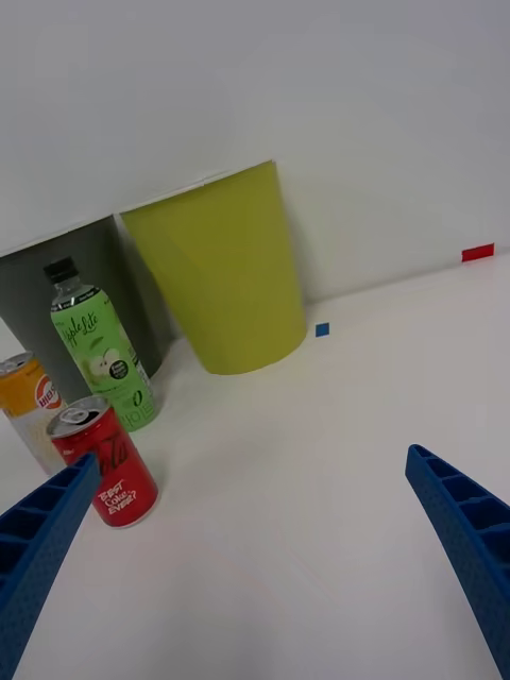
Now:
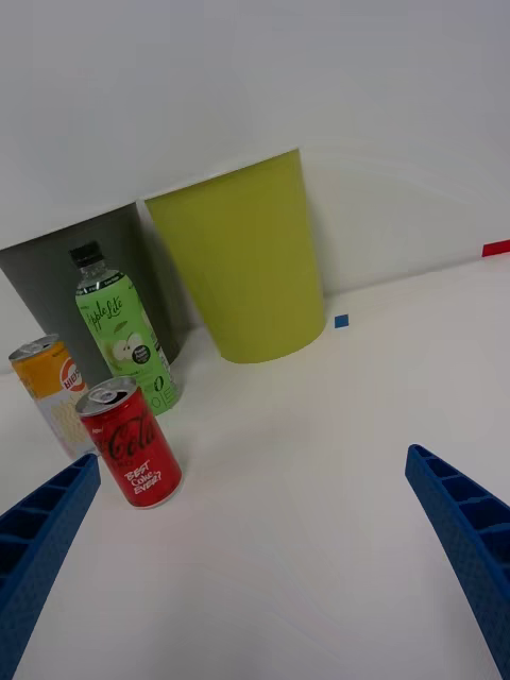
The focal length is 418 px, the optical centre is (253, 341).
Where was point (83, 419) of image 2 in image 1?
[54, 440]
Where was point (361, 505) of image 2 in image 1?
[335, 521]
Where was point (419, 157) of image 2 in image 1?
[395, 165]
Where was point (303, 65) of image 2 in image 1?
[277, 76]
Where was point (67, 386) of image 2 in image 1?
[42, 404]
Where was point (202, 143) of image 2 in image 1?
[179, 155]
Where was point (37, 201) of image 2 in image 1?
[15, 214]
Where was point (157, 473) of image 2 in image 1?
[132, 492]
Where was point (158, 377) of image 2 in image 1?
[137, 392]
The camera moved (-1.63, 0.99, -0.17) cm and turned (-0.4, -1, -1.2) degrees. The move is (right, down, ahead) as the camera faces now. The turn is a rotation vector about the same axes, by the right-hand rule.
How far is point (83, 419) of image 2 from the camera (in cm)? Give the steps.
Same point in image 1: (54, 440)
Lens distortion: small
With the camera's turn undone = (54, 440) rotated by (0.4, 1, 1.2) degrees = (61, 432)
Shift in x = 61 - 83 = -22 px
Pixels from centre = 61 - 253 = -192 px
Depth = (focal length * move right - pixels from centre * move ahead) / shift = (418 * (-1.63) - (-192) * (-0.17)) / (-22) = (-681.34 - 32.64) / (-22) = -713.98 / (-22) = 32.5 cm
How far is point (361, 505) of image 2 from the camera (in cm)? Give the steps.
Same point in image 1: (335, 521)
Lens distortion: small
With the camera's turn undone = (335, 521) rotated by (0.4, 1, 1.2) degrees = (339, 520)
Shift in x = 339 - 361 = -22 px
Pixels from centre = 339 - 253 = 86 px
Depth = (focal length * move right - pixels from centre * move ahead) / shift = (418 * (-1.63) - 86 * (-0.17)) / (-22) = (-681.34 - (-14.62)) / (-22) = -666.72 / (-22) = 30.3 cm
